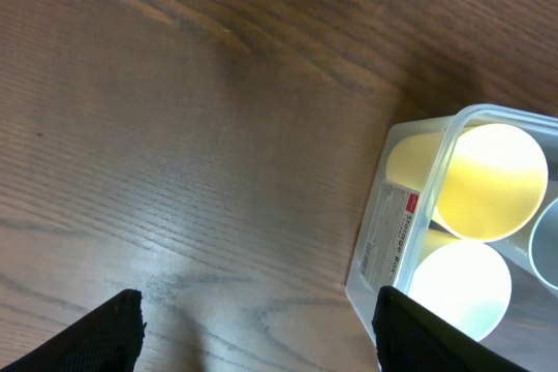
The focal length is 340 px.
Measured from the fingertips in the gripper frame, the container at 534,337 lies 0.29 m to the right, 0.22 m down and 0.17 m forward.
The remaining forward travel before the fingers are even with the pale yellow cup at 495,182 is 0.14 m.
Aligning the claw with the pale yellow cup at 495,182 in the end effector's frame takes 0.17 m to the right and 0.03 m down.
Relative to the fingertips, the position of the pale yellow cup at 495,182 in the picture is higher.
